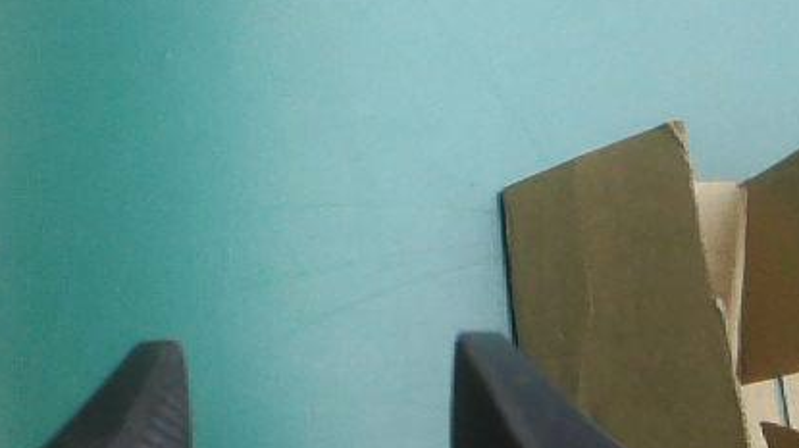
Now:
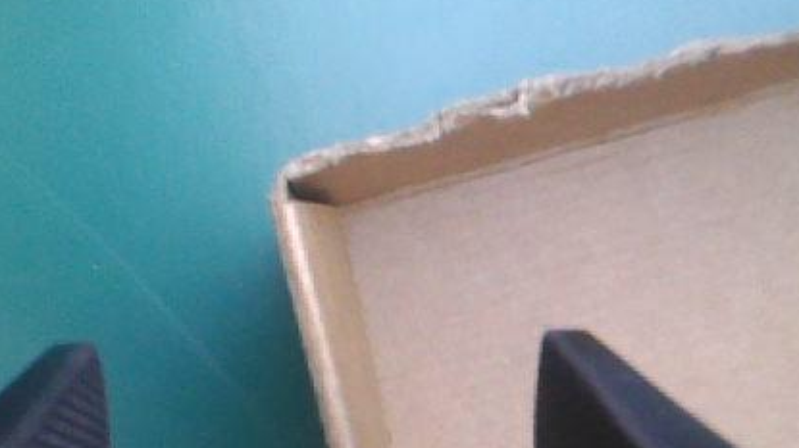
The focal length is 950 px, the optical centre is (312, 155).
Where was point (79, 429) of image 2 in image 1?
on the gripper
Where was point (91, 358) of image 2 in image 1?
on the gripper
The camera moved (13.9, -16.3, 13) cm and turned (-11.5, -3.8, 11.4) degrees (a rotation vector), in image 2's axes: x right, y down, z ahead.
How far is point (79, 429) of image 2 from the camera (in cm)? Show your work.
Match in image 1: it moves with the camera, so can't triangulate
Estimated depth: about 10.6 cm
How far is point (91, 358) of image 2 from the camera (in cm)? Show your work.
Match in image 1: it moves with the camera, so can't triangulate
Estimated depth: about 11.2 cm
